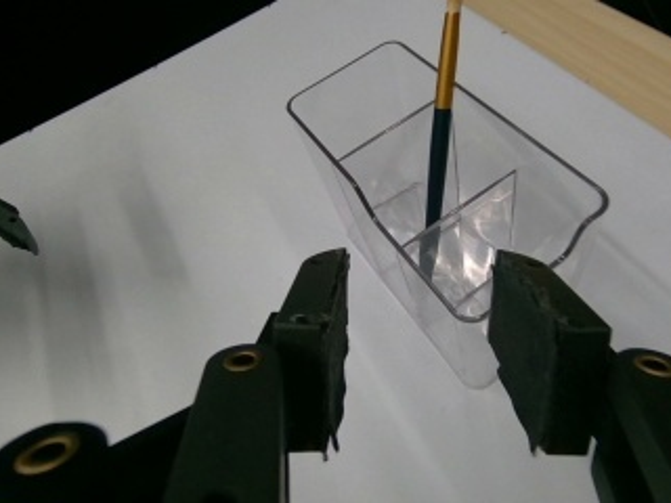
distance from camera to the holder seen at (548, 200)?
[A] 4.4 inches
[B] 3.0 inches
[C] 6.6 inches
[C] 6.6 inches
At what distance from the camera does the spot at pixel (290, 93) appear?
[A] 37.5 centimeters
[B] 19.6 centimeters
[A] 37.5 centimeters
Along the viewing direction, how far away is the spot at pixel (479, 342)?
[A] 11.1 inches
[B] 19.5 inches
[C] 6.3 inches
[C] 6.3 inches
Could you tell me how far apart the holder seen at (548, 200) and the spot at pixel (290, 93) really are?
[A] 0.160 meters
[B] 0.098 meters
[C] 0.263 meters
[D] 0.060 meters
[C] 0.263 meters
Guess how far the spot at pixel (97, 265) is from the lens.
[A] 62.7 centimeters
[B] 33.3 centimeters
[B] 33.3 centimeters
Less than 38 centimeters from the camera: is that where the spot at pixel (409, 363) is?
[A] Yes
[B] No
[A] Yes
